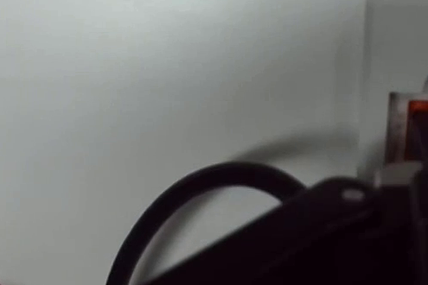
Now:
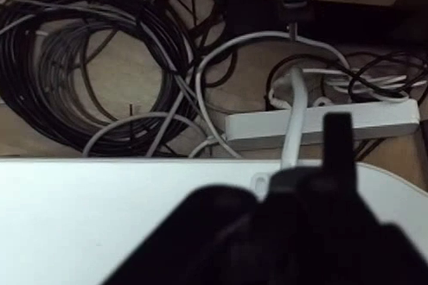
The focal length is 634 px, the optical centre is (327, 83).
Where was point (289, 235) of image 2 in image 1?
on the gripper
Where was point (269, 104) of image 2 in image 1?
out of view
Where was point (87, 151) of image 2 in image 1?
out of view
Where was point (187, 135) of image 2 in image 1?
out of view
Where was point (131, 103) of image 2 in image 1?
out of view
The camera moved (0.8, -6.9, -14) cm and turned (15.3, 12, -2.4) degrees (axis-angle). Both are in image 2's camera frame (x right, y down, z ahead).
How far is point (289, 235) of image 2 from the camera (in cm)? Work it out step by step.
In image 1: it moves with the camera, so can't triangulate
Depth by eye ≈ 11.8 cm
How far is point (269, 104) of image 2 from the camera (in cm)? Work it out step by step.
In image 1: out of view, so can't triangulate
Depth by eye ≈ 105.4 cm
